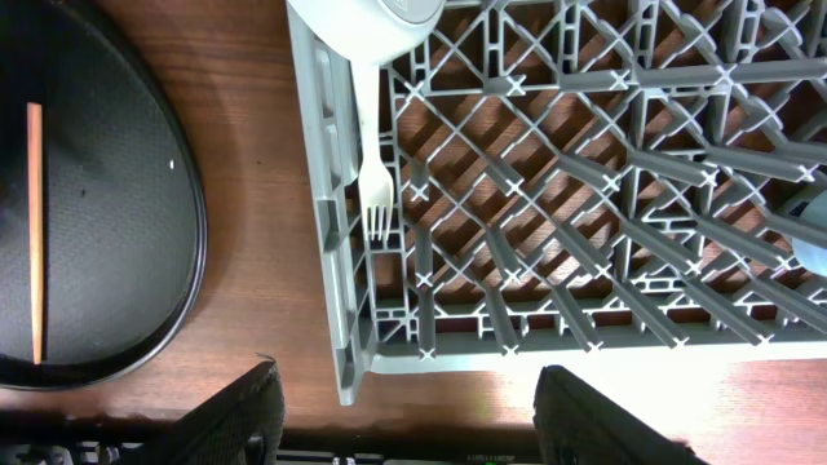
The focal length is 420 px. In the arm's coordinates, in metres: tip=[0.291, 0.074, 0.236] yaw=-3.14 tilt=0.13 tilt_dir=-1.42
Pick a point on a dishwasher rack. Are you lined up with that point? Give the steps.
Dishwasher rack: pixel (583, 337)
Going straight down, the gripper lands at: (417, 184)
Offset right in the image: about 0.109 m
Offset up in the image: about -0.082 m
Image right, in the arm's axes = (cos(yaw), sin(yaw)) = (cos(-3.14), sin(-3.14)) = (-1.000, -0.002)
Image up, in the arm's axes = (-sin(yaw), cos(yaw)) = (0.002, -1.000)
Move = offset right * image right + offset up * image up = 0.109 * (-1.000, -0.002) + (-0.082) * (0.002, -1.000) = (-0.109, 0.082) m
Goal = tip + move = (0.291, 0.074) + (-0.109, 0.082) = (0.182, 0.156) m
Length of the move = sqrt((-0.109)^2 + 0.082^2) = 0.136 m
Lined up (within 0.02 m)? 0.136 >= 0.02, so no
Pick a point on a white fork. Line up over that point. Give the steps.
White fork: pixel (375, 181)
Going straight down, the gripper lands at: (417, 184)
Offset right in the image: about -0.029 m
Offset up in the image: about 0.008 m
Image right, in the arm's axes = (cos(yaw), sin(yaw)) = (cos(-3.14), sin(-3.14)) = (-1.000, -0.002)
Image up, in the arm's axes = (-sin(yaw), cos(yaw)) = (0.002, -1.000)
Move = offset right * image right + offset up * image up = -0.029 * (-1.000, -0.002) + 0.008 * (0.002, -1.000) = (0.029, -0.008) m
Goal = tip + move = (0.291, 0.074) + (0.029, -0.008) = (0.320, 0.066) m
Length of the move = sqrt(0.029^2 + (-0.008)^2) = 0.030 m
Already lined up (within 0.02 m)? 0.030 >= 0.02, so no
